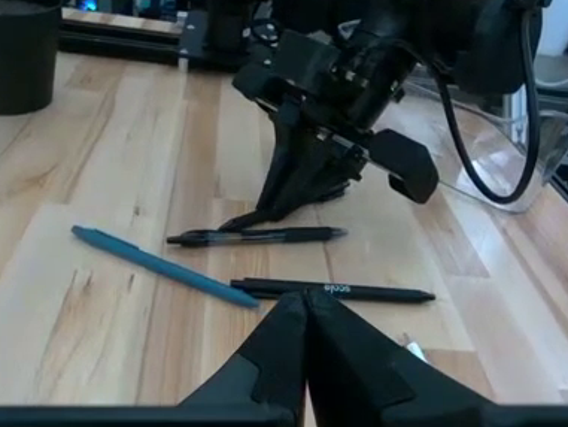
depth at the point at (361,232) = 40.8 cm
distant one of the point at (279,221), the point at (196,133) = The point at (196,133)
measured depth of the point at (488,76) = 32.5 cm
depth at the point at (204,376) = 26.6 cm
the point at (196,133) → the point at (488,76) length = 28.2 cm
true distance the point at (42,390) to the point at (254,415) = 25.3 cm
